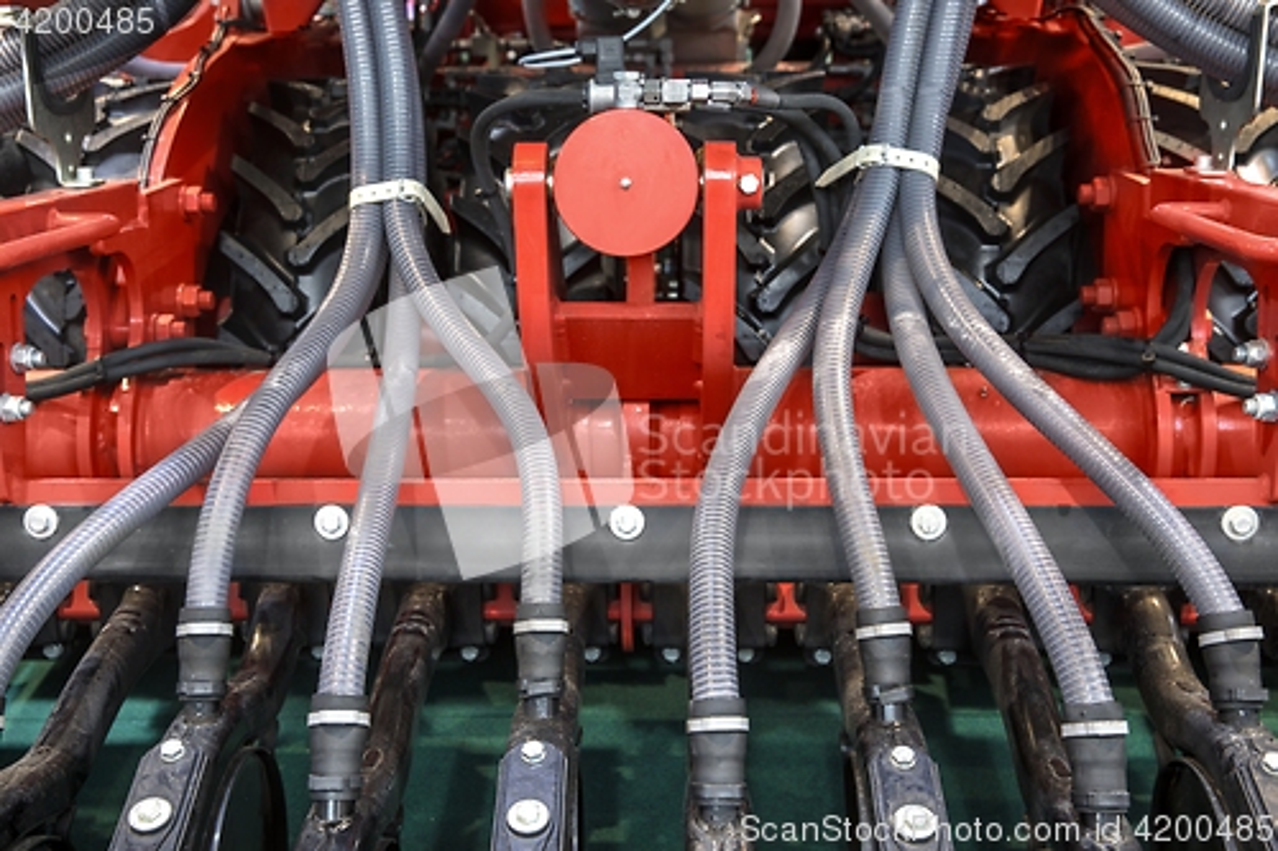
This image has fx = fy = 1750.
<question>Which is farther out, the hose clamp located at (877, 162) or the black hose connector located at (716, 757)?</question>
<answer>The hose clamp.</answer>
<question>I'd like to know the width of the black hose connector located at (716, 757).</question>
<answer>0.04m.</answer>
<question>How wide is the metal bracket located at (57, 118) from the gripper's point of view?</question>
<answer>0.06m.</answer>
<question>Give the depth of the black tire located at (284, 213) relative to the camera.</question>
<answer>1.92m.</answer>
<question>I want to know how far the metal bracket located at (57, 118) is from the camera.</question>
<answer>1.65m.</answer>
